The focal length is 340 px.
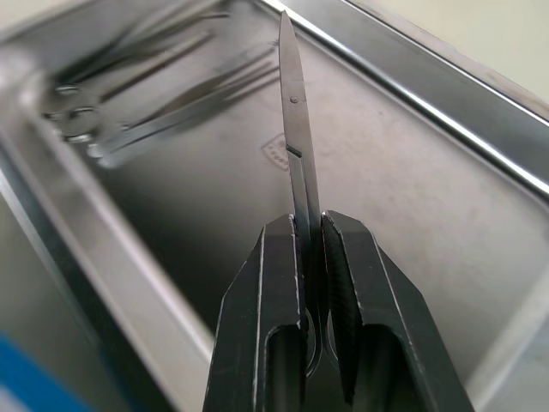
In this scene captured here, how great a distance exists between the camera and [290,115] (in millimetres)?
109

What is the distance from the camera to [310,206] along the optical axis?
3.73 inches

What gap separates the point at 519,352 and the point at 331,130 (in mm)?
127

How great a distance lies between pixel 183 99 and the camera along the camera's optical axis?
0.628ft

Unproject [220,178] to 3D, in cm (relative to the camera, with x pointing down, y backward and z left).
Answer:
(-1.2, -16.6, 2.6)

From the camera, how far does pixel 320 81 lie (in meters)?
0.20

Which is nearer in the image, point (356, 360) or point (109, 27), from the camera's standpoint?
point (356, 360)

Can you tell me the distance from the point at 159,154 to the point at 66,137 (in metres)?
0.05

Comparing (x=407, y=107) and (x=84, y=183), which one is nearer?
(x=84, y=183)

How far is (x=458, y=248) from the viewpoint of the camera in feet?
0.49

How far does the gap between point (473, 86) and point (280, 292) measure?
170mm

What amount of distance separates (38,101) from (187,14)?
0.11m

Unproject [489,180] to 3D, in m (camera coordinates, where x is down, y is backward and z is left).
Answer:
(-0.010, -0.162, -0.105)

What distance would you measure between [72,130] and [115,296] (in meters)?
0.10

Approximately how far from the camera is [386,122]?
0.597 feet

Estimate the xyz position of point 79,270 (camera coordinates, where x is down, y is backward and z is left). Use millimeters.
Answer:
(26, -124, 72)

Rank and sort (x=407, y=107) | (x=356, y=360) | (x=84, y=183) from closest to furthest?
(x=356, y=360), (x=84, y=183), (x=407, y=107)

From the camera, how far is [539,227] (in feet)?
0.50

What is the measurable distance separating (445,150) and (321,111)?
0.07 metres

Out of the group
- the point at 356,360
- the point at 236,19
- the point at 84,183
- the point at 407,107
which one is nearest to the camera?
the point at 356,360

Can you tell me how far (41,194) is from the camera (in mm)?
145

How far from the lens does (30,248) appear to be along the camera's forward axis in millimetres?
127
